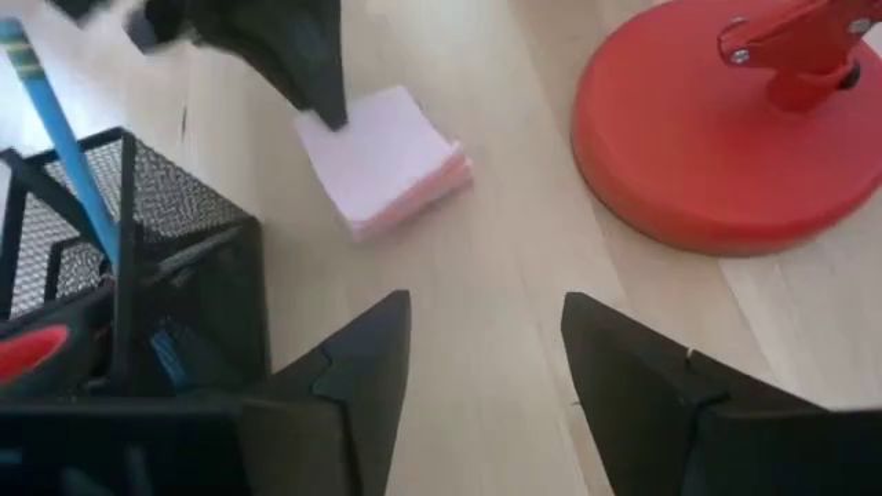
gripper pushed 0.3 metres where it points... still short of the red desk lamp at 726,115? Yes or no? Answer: no
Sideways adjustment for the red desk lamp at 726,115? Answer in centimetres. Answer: 12.6 centimetres to the right or so.
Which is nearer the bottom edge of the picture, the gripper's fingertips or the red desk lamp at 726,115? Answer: The gripper's fingertips are nearer the bottom of the picture than the red desk lamp at 726,115.
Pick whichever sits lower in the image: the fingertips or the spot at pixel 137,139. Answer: In the image, the fingertips appear lower than the spot at pixel 137,139.
